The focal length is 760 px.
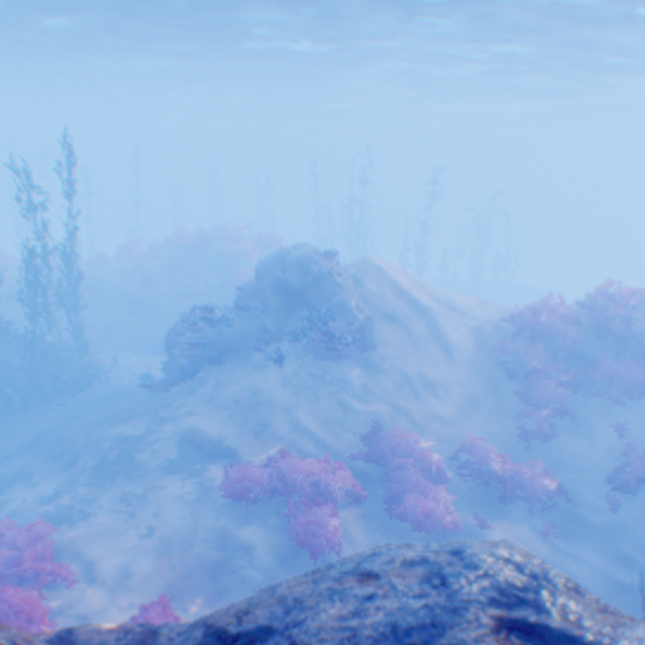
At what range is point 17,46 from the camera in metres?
41.3

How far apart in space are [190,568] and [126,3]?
82.9ft

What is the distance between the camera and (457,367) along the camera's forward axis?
1829 centimetres

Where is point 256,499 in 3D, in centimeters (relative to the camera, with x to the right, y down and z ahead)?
(-124, 340, 1383)

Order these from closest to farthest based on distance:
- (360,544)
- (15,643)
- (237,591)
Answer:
1. (15,643)
2. (237,591)
3. (360,544)

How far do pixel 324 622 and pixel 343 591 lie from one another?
1.14 feet

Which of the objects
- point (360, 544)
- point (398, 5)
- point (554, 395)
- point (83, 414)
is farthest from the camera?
point (398, 5)

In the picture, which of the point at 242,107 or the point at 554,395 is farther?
the point at 242,107

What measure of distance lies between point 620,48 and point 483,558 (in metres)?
37.4

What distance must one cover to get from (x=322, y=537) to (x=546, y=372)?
27.9 ft

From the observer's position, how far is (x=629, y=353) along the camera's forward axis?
18640mm

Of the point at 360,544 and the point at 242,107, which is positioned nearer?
the point at 360,544

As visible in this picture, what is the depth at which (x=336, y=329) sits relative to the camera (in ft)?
58.6

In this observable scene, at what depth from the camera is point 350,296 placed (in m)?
19.2

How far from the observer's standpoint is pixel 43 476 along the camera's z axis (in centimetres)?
1744

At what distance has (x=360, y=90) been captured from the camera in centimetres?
5558

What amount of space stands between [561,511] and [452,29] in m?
24.8

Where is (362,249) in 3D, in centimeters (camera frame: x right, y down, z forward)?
(233, -374, 4481)

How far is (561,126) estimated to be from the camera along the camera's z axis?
3101 inches

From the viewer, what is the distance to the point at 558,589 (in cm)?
559

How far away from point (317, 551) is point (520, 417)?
23.6ft

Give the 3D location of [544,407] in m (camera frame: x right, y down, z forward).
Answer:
(5.23, 2.12, 17.67)

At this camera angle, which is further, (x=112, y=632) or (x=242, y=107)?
(x=242, y=107)
